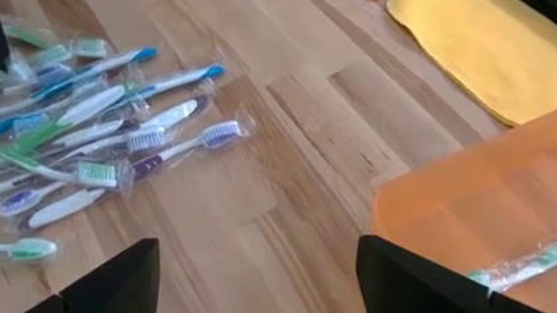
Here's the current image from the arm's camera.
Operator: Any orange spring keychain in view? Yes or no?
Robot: No
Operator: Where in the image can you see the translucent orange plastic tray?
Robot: (518,226)
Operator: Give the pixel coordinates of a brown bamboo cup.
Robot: No brown bamboo cup in this image
